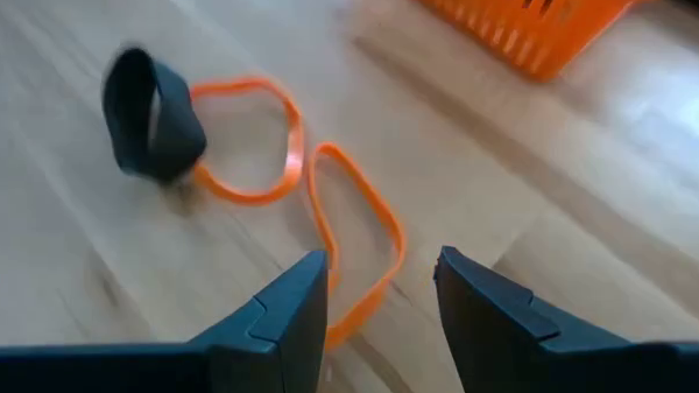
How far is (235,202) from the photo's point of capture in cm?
14.2

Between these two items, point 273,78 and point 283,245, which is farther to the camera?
point 273,78

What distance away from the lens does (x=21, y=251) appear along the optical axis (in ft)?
0.44

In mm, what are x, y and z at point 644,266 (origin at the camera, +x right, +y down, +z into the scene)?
(105, 25, 132)

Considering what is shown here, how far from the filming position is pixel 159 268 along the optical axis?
0.431 ft

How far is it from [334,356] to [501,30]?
145mm

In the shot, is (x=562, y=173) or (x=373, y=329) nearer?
(x=373, y=329)

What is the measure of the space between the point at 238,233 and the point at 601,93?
16.5 cm

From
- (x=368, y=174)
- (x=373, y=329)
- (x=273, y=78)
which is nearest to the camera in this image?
(x=373, y=329)

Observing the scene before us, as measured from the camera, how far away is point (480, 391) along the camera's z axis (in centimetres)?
7.6

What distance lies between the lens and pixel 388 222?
5.41 inches

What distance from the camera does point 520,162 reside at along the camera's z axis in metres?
0.15

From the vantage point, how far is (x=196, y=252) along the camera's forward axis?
0.439ft

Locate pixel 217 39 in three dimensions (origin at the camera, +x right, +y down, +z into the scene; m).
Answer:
(-0.062, -0.074, 0.177)

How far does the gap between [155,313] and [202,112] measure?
0.08m

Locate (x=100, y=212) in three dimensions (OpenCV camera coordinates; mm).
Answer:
(-93, 6, 140)

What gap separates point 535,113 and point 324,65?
94mm

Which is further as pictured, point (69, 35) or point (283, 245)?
point (69, 35)

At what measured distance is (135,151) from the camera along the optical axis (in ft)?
0.44

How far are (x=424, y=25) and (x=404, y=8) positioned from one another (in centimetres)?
1.4

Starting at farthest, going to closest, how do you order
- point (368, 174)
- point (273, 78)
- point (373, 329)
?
point (273, 78) > point (368, 174) > point (373, 329)

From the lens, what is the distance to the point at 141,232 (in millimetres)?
137

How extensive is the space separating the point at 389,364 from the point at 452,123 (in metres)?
0.10
